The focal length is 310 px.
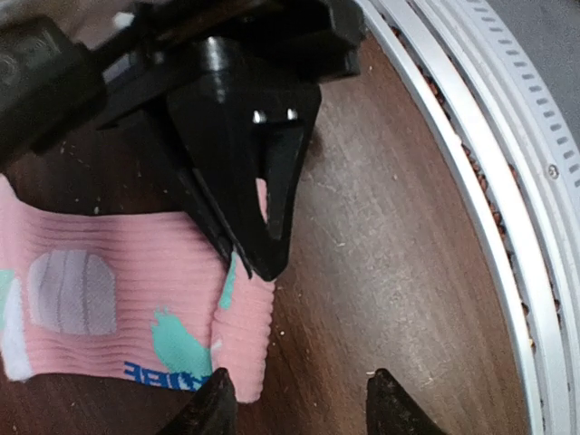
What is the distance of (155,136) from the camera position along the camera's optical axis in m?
0.087

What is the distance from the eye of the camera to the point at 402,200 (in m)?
0.148

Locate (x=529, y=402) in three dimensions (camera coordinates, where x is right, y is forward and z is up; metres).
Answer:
(0.150, 0.135, -0.114)

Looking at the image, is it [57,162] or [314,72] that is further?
[57,162]

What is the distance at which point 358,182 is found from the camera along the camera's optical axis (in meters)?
0.148

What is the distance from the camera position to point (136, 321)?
120 millimetres

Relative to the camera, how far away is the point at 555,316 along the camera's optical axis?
144 millimetres

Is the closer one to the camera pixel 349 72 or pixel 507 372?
pixel 349 72

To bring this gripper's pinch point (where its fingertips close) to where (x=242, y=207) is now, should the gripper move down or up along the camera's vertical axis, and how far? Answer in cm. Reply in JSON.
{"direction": "up", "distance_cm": 5.9}

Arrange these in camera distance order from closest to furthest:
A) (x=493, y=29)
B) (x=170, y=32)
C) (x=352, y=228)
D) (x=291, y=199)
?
(x=170, y=32), (x=291, y=199), (x=352, y=228), (x=493, y=29)

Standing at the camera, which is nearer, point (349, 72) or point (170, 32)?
point (170, 32)

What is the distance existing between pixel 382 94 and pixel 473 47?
0.310 feet

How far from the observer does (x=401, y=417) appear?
0.205 ft

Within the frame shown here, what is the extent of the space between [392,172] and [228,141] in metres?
0.099

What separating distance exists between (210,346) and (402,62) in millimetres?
184

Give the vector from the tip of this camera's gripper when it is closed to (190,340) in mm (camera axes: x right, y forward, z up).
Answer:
(-47, 25, 5)

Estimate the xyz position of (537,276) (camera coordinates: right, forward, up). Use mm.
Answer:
(148, 147, -31)

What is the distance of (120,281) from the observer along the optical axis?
12.3cm

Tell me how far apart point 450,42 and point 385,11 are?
5.0cm

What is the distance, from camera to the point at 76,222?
128 millimetres

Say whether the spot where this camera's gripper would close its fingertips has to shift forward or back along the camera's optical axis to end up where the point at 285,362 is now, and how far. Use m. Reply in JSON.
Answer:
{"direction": "forward", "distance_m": 0.039}

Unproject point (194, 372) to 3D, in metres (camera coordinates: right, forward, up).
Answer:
(-0.045, 0.117, -0.064)

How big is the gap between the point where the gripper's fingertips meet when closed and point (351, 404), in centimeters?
5.7

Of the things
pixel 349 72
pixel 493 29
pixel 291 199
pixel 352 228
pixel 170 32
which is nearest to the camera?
pixel 170 32

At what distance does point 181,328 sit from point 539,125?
252 millimetres

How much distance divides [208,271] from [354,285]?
2.63 inches

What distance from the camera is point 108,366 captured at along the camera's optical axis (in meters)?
0.119
